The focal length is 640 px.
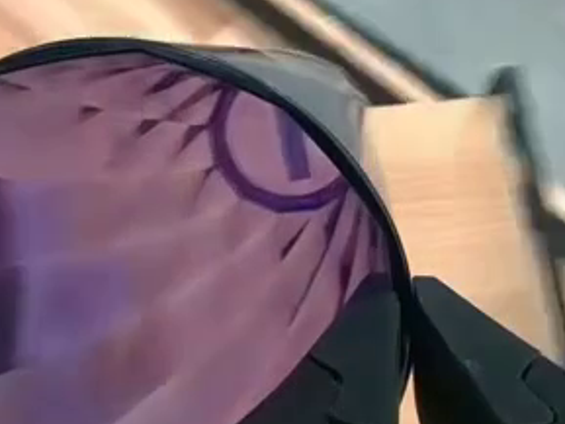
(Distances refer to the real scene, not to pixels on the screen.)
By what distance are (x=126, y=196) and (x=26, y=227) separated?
2.1cm

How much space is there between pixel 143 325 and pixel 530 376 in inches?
3.76

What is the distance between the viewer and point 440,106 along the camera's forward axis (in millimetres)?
368

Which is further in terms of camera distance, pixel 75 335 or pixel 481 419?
pixel 75 335

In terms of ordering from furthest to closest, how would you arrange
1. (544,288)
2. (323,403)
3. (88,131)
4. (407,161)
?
1. (407,161)
2. (544,288)
3. (88,131)
4. (323,403)

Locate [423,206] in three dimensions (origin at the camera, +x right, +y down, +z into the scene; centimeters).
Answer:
(7.9, -0.3, 35.1)

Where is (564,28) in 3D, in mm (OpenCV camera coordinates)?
(688, -450, 1480)

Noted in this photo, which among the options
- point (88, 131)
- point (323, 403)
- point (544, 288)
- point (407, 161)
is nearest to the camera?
point (323, 403)

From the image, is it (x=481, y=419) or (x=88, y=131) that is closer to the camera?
(x=481, y=419)

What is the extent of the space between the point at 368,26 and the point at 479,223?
1254 millimetres

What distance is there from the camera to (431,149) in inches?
14.20

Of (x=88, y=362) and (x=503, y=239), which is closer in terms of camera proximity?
(x=88, y=362)

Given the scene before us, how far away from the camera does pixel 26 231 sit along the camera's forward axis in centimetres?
13.7

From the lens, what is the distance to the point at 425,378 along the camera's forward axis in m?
0.091

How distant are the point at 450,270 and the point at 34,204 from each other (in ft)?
0.817

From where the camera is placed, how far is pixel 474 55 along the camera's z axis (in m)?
1.470

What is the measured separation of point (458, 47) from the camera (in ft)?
4.850

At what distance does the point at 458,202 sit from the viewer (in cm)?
35.0

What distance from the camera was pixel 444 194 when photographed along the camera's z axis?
1.155ft

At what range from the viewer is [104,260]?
145 mm

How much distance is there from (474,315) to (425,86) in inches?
18.66

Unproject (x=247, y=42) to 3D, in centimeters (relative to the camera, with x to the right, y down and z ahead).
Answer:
(-2.9, -14.6, 55.2)
